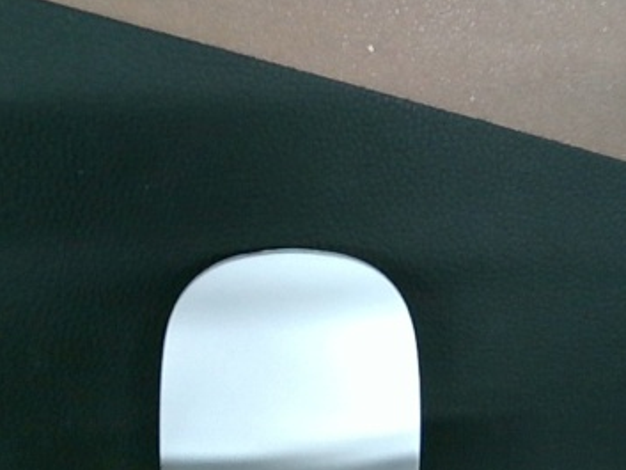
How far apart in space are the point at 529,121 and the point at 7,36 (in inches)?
4.61

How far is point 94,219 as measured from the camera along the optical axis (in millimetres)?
158

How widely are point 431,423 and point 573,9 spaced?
0.11 meters

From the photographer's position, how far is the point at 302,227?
0.16m

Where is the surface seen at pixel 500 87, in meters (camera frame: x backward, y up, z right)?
(-0.157, 0.034, 0.044)

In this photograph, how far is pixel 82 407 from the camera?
168 mm

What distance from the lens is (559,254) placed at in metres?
0.17

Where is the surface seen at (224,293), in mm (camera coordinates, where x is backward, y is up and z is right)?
(-148, -12, -19)

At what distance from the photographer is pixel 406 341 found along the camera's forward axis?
0.15 meters

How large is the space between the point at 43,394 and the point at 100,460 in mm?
22

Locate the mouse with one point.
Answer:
[289,447]

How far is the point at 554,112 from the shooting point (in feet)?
0.52

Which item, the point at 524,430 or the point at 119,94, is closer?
the point at 119,94

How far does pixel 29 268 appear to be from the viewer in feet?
0.52

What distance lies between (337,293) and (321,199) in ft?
0.08

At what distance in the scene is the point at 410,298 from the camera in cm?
16.7

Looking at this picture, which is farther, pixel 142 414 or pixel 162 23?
pixel 142 414
